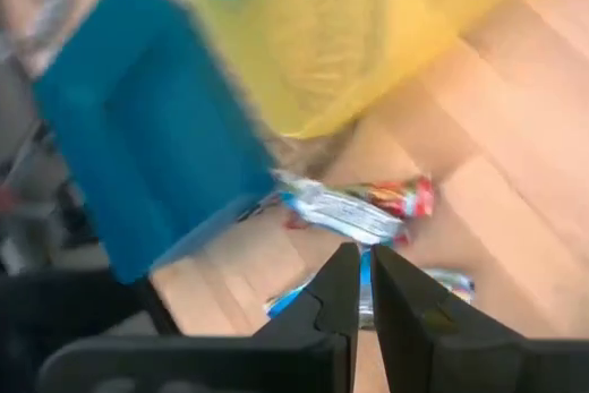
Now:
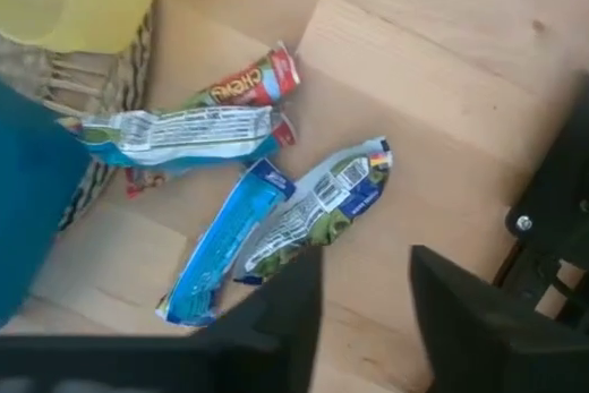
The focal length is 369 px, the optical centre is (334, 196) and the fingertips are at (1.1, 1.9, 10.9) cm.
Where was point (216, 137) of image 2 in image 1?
[356, 222]
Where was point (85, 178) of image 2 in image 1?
[265, 199]
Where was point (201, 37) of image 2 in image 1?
[379, 146]
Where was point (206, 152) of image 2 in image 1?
[344, 229]
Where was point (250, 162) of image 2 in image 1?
[370, 246]
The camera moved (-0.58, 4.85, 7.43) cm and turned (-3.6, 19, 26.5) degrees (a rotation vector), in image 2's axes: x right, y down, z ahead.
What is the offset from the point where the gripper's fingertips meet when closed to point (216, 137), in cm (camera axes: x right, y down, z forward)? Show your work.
Same point in image 1: (356, 222)
Lens distortion: small
Without the rotation = (356, 222) rotated by (3.6, -19, -26.5) degrees = (240, 216)
Parallax in y = 216 - 137 = 79 px
Pixels from centre = 216 - 196 = 20 px
Depth = (focal length * move down - pixels from centre * move ahead) / parallax = (369 * 4.85 - 20 * 7.43) / 79 = (1789.65 - 148.6) / 79 = 1641.05 / 79 = 20.8 cm
Right of the camera = (x - centre x) * depth / focal length = (216 - 334) * 20.8 / 369 = -6.7 cm
Down from the camera = (y - centre y) * depth / focal length = (137 - 196) * 20.8 / 369 = -3.3 cm
Offset = (right, down, depth) - fingertips = (-6.7, -3.3, 20.8) - (1.1, 1.9, 10.9) = (-7.8, -5.2, 9.9) cm
Would closing now pinch that exact spot? no
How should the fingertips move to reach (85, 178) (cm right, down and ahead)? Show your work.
Same point in image 1: (265, 199)
Lens distortion: small
Without the rotation = (265, 199) rotated by (3.6, -19, -26.5) degrees = (134, 240)
Parallax in y = 240 - 178 = 62 px
Pixels from centre = 240 - 196 = 44 px
Depth = (focal length * move down - pixels from centre * move ahead) / parallax = (369 * 4.85 - 44 * 7.43) / 62 = (1789.65 - 326.92) / 62 = 1462.73 / 62 = 23.6 cm
Right of the camera ~ -16.2 cm
Down from the camera ~ -1.2 cm
Offset = (right, down, depth) - fingertips = (-16.2, -1.2, 23.6) - (1.1, 1.9, 10.9) = (-17.3, -3.1, 12.7) cm
Would closing now pinch that exact spot? no
